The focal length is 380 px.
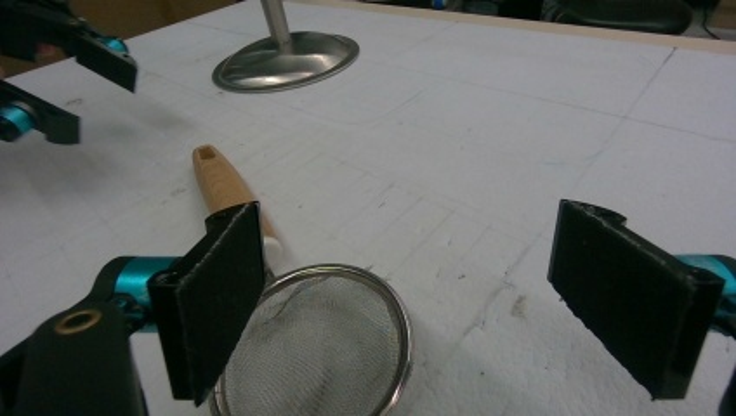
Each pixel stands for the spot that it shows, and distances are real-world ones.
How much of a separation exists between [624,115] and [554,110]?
0.040m

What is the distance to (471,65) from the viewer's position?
321 millimetres

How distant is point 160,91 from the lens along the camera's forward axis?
0.362 metres

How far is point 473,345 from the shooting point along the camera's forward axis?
137 mm

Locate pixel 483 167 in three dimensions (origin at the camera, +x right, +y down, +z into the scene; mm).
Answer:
(66, -23, 214)

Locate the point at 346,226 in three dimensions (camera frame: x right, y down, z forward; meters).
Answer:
(-0.011, 0.010, 0.191)

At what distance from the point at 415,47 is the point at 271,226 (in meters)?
0.258

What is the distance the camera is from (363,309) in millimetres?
154

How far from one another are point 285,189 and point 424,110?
0.118 m

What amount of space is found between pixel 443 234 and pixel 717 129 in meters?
0.177

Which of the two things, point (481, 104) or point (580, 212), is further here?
point (481, 104)

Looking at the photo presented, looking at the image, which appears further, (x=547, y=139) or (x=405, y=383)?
(x=547, y=139)

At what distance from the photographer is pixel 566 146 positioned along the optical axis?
0.219 metres

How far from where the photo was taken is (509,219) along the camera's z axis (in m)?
0.181

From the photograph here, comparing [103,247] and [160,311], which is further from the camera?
[103,247]

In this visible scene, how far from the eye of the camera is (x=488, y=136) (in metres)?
0.237

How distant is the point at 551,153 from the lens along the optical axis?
0.216 m

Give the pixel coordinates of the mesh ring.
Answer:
(322, 345)
